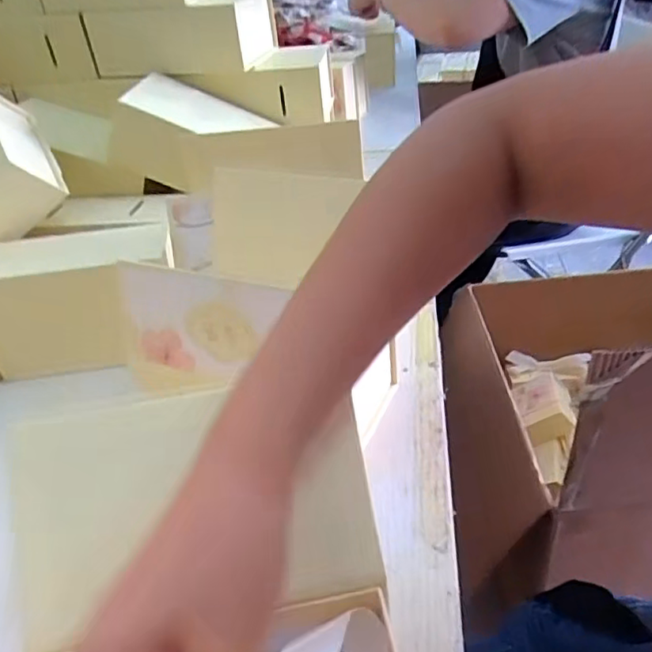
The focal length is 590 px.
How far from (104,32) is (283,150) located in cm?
24.0

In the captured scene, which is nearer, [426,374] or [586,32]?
[426,374]

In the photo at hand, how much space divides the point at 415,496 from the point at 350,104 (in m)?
0.760

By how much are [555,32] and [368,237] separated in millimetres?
908

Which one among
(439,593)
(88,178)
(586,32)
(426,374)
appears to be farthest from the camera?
(586,32)

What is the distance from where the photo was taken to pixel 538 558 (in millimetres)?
722

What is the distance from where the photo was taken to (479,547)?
0.731 metres

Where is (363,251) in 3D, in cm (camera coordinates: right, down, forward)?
(1.7, -3.4, 26.9)

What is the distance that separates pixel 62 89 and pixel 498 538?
70.7 cm

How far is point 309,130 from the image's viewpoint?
0.499 meters

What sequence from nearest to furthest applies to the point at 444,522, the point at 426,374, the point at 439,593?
the point at 439,593 → the point at 444,522 → the point at 426,374

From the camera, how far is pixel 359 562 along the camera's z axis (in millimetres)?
268

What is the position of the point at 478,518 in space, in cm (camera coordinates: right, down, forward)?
(18.8, 23.8, 72.4)

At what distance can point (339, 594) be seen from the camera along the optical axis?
10.47 inches

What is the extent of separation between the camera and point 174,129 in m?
0.509

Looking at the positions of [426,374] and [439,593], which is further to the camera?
[426,374]

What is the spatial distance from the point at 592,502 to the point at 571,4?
0.794 m

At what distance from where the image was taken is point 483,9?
927mm

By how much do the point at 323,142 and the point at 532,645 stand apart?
452mm

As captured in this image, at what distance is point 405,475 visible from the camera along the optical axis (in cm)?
38.4

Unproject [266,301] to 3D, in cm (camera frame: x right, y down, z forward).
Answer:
(-3.5, -1.4, 34.8)

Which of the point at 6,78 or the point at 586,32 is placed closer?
the point at 6,78

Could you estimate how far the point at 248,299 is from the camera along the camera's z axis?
35.2cm
